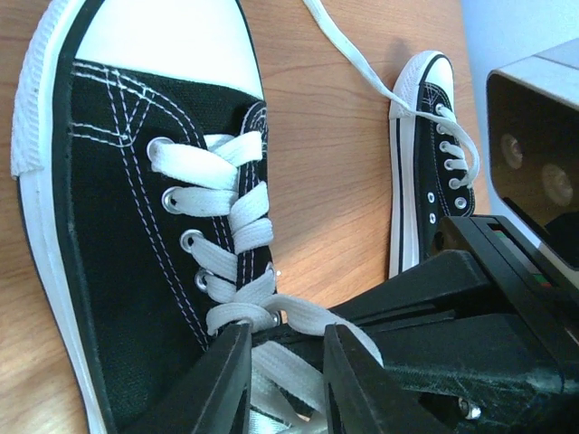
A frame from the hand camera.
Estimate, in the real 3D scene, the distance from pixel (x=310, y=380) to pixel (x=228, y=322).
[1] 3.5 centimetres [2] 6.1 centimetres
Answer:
[1]
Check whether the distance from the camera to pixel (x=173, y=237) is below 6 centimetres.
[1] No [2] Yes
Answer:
[1]
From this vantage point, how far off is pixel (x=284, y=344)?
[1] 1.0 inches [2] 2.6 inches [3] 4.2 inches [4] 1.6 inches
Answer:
[3]
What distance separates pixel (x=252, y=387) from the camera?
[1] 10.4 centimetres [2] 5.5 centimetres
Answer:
[1]
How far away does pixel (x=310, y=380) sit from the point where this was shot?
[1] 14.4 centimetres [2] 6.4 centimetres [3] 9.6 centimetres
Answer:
[3]
